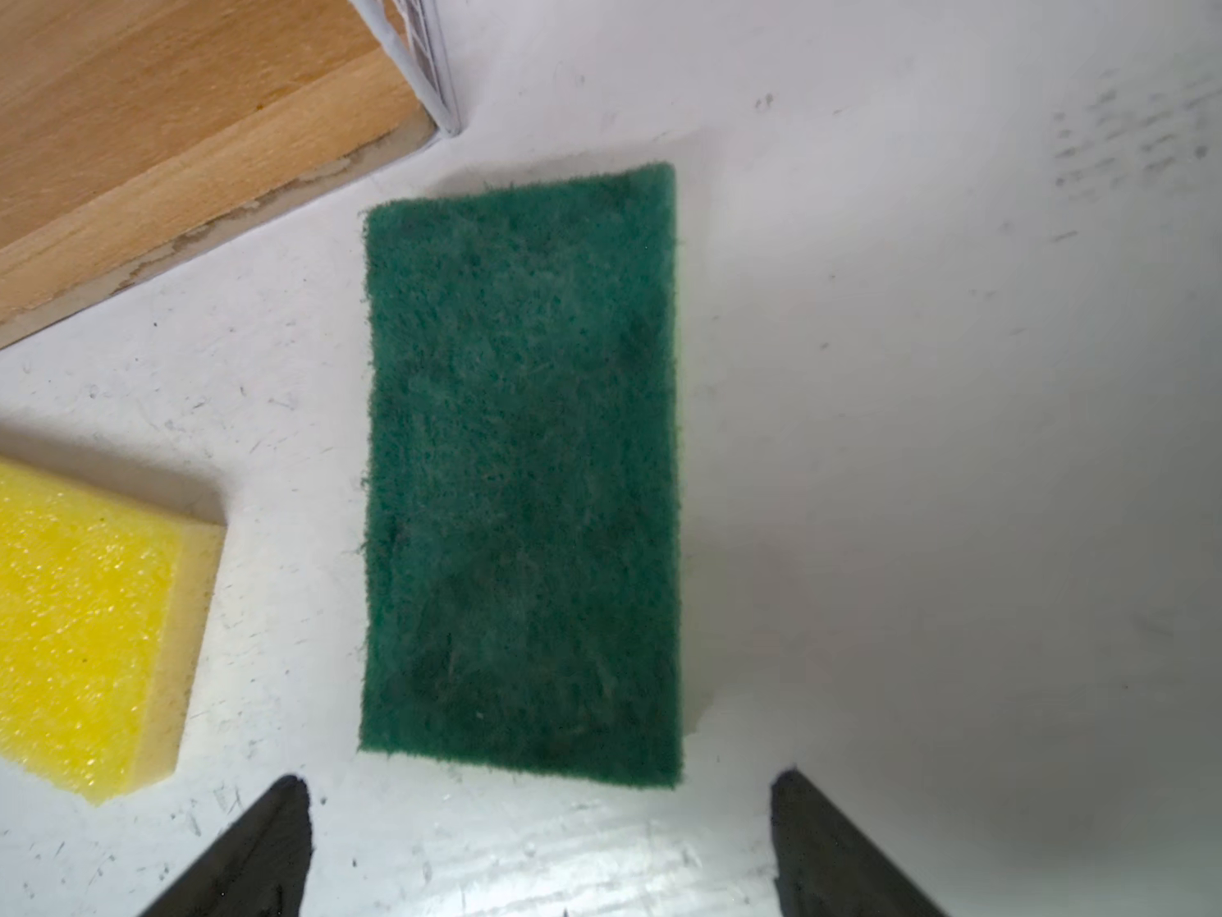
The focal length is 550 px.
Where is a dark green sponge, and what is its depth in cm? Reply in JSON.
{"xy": [524, 501], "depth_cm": 11.9}
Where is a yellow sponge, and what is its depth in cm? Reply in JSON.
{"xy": [26, 610], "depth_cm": 15.1}
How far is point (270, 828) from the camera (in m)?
0.080
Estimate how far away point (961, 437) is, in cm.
11.2
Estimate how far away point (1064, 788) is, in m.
0.104
